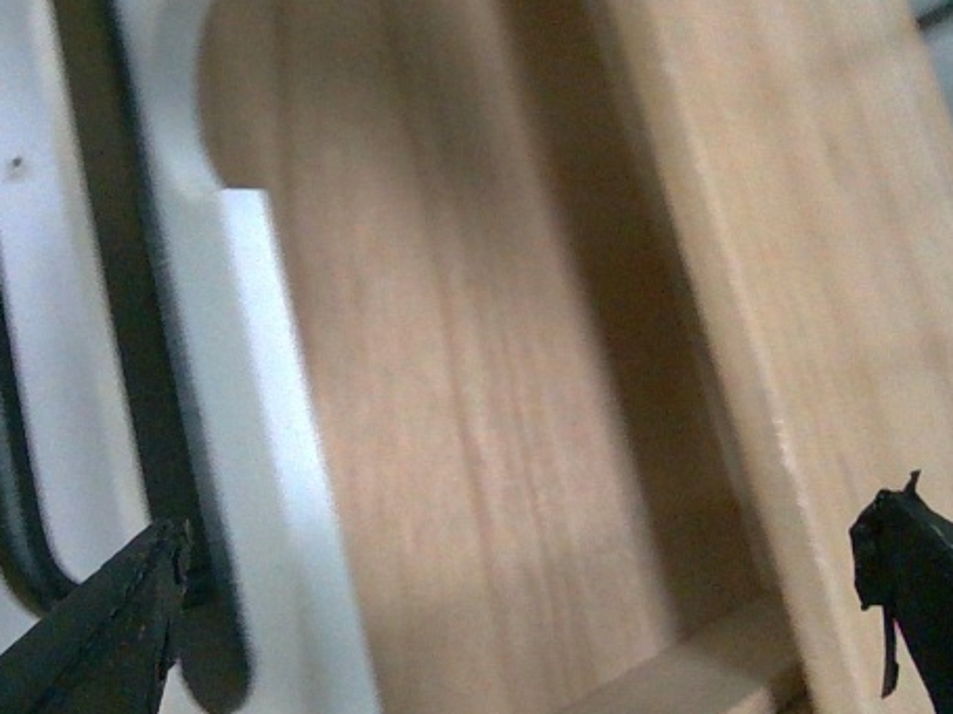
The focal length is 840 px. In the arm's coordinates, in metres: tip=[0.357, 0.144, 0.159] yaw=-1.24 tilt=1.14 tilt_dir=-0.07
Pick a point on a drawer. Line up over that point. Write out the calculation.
Drawer: at (579, 202)
Where the gripper would land: (271, 577)
Error right in the image ≈ 0.142 m
Error up in the image ≈ 0.164 m
Image right, in the arm's axes = (cos(yaw), sin(yaw)) = (cos(-1.24), sin(-1.24)) = (0.325, -0.946)
Image up, in the arm's axes = (-sin(yaw), cos(yaw)) = (0.946, 0.325)
Move = error right × image right + error up × image up = 0.142 × (0.325, -0.946) + 0.164 × (0.946, 0.325) = (0.201, -0.081) m
Target = tip + move = (0.357, 0.144) + (0.201, -0.081) = (0.558, 0.063) m
Length of the move = √(0.201² + (-0.081)²) = 0.217 m
Lined up already (within 0.02 m)? 0.217 ≥ 0.02, so no
